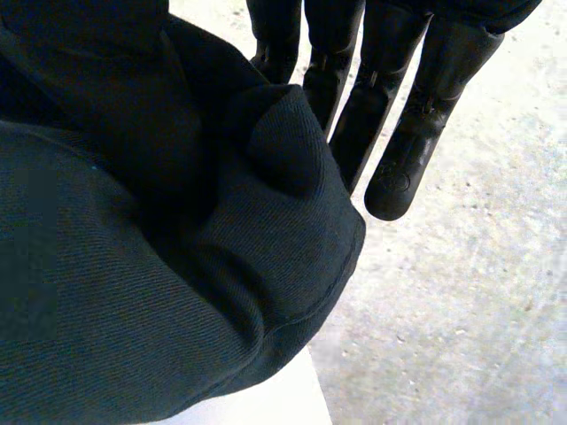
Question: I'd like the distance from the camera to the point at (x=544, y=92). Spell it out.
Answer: twenty inches

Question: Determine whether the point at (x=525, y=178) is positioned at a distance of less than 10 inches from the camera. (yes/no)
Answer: no

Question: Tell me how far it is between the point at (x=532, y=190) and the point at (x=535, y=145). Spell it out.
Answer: three inches

